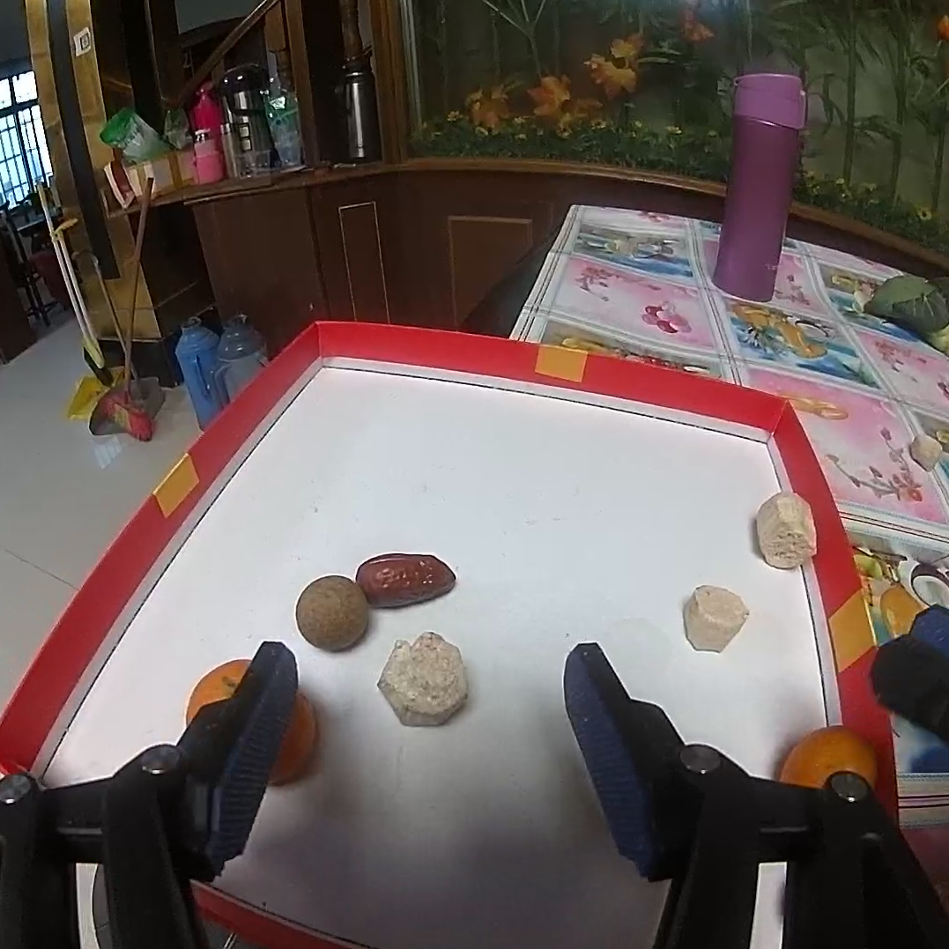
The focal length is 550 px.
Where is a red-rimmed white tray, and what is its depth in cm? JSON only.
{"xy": [552, 366], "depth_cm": 26.1}
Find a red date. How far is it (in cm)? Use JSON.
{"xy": [406, 581], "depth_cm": 17.1}
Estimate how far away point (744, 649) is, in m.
0.163
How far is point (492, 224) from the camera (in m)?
1.257
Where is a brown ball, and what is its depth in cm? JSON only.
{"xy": [331, 613], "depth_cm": 15.6}
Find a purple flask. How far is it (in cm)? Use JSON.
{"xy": [759, 189], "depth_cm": 34.3}
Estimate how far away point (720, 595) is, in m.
0.165
